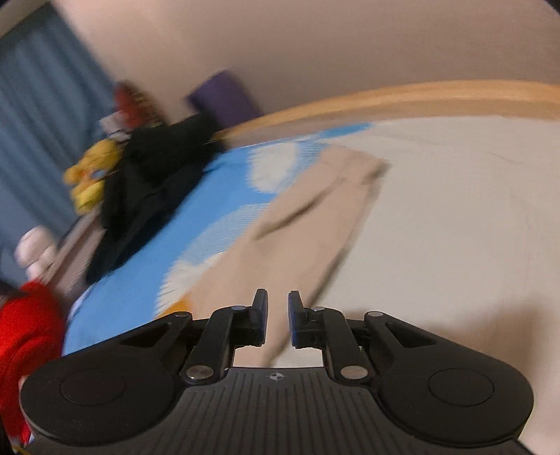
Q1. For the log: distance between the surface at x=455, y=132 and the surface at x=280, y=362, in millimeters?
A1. about 383 mm

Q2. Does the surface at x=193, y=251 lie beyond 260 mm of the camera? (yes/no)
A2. yes

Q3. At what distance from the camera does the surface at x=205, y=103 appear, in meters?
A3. about 0.986 m

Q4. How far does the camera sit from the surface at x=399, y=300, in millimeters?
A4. about 211 mm

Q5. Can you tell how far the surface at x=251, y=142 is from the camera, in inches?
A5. about 26.2 in

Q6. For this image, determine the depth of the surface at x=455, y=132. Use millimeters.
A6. about 300 mm

